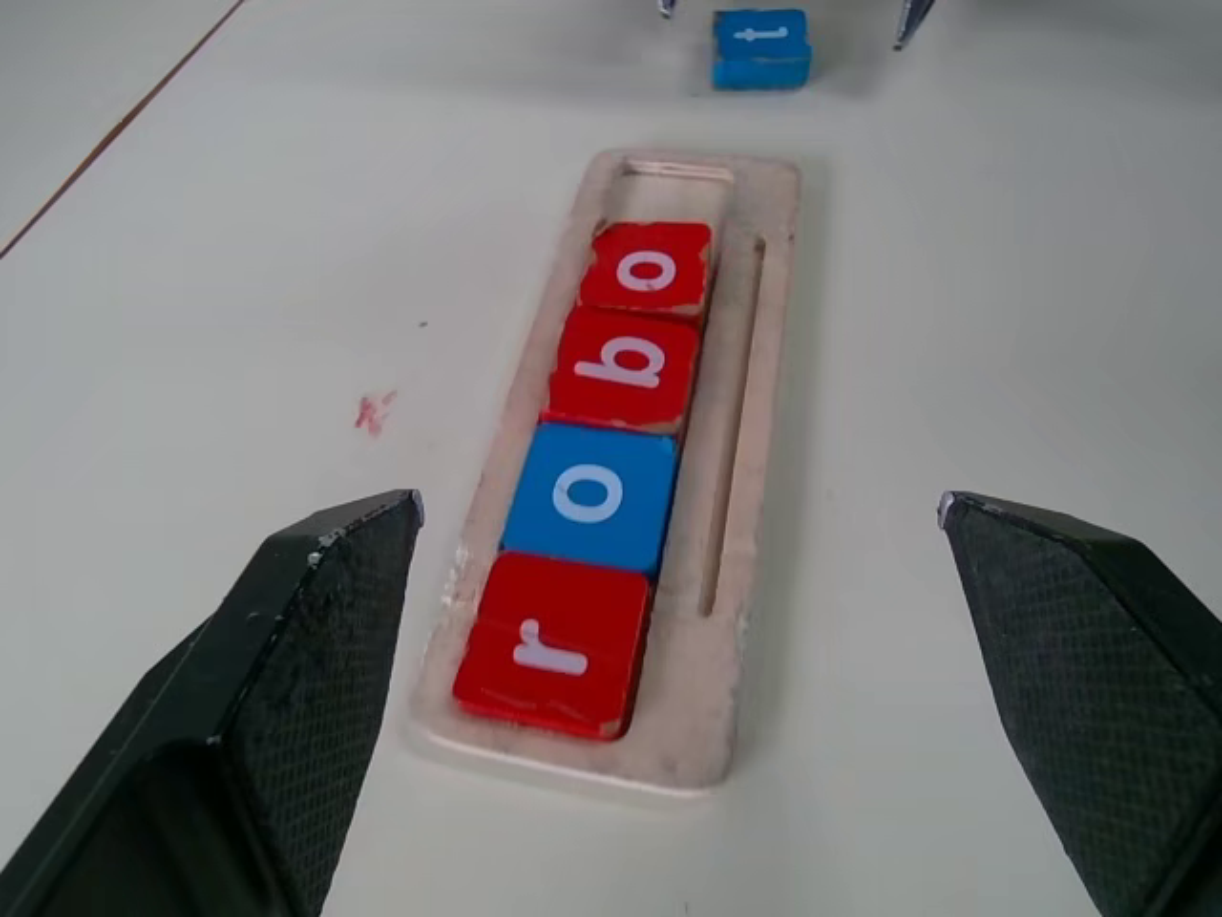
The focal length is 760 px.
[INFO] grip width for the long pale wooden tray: 6.0 centimeters
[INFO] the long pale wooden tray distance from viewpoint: 15.9 centimeters
